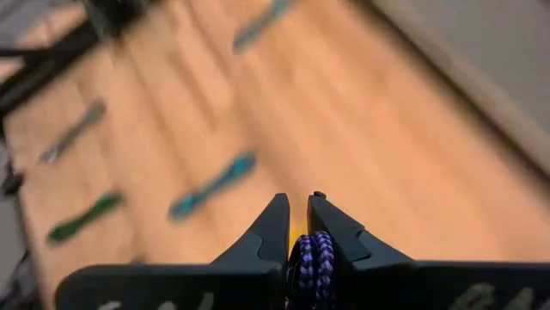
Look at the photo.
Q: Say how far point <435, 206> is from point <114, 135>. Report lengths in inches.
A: 21.6 in
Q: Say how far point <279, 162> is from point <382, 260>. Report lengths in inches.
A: 14.4 in
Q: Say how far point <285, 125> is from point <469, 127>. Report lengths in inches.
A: 9.9 in
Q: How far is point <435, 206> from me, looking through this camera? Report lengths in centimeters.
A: 35.5 cm
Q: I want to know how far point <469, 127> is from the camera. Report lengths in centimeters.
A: 36.6 cm
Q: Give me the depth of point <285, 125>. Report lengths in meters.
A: 0.436 m
